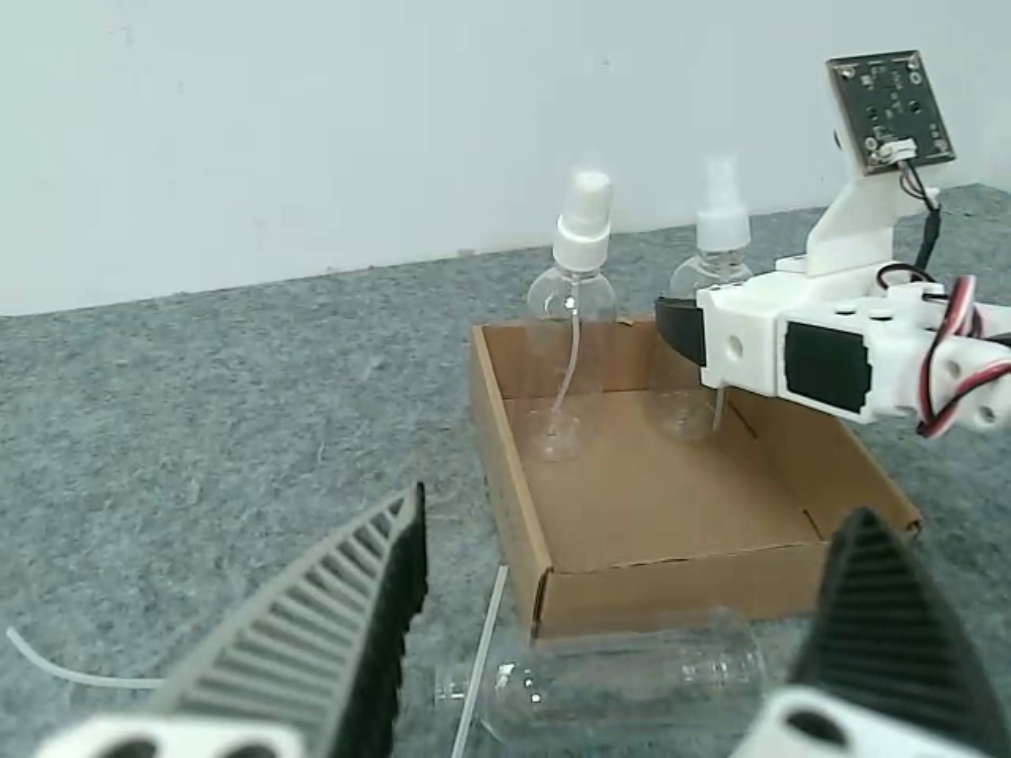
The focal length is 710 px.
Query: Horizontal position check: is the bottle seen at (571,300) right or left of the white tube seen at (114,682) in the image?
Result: right
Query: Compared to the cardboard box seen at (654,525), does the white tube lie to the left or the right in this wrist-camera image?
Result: left
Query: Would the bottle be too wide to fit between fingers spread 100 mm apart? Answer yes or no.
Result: no
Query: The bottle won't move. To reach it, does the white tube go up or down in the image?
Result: up
